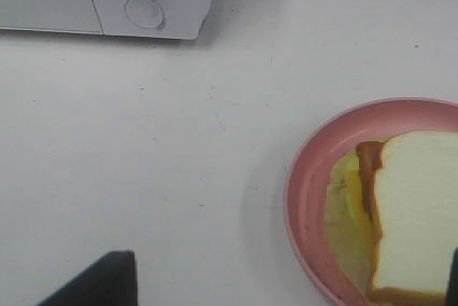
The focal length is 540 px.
What's the left-right separation from the fingertips to the sandwich near (443, 218)? Round it. Say it as you would aloud.
Answer:
ten centimetres right
The sandwich near (443, 218): how far in front of the fingers, along the direction the hand points? Round it. Say it as you would aloud.
Answer:
twenty-one centimetres
What lateral correction lines the TCP up with the round pink plate near (309, 181)? Round it. Say it as you would aloud.
Answer:
two centimetres right
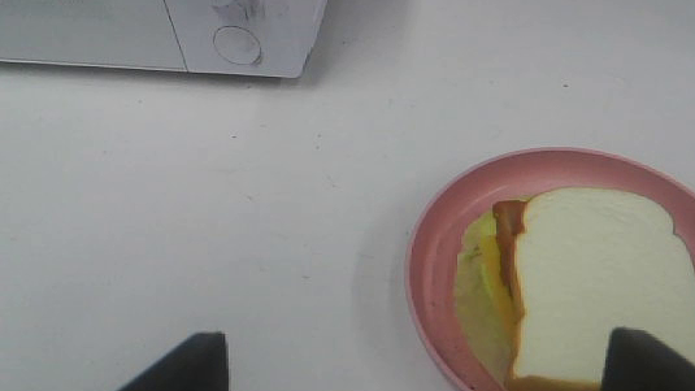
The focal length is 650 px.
What's the left-right separation from the fingertips to the round pink plate near (435, 265)? Round it. Say it as you would aloud.
Answer:
two centimetres right
The sandwich near (591, 287): how far in front of the fingers, along the direction the hand points? Round it. Say it as you would aloud.
Answer:
twenty-two centimetres
What lateral correction lines the TCP up with the sandwich near (591, 287)? Round it. Say it as you would aloud.
Answer:
ten centimetres right
